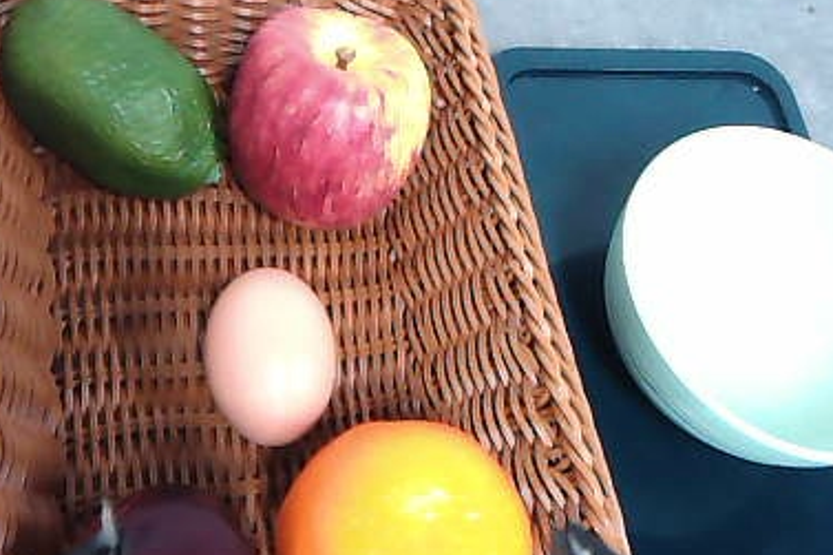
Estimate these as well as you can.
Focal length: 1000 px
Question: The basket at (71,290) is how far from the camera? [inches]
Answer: I'd estimate 13.9in.

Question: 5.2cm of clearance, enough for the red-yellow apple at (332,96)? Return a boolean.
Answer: False

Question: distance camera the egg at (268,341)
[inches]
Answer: Its depth is about 12.7in.

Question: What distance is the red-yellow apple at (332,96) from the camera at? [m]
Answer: 0.327m or so.

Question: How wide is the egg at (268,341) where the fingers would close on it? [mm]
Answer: Around 43mm, I'd say.

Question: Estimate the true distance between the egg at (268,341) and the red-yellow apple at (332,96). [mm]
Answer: 83mm

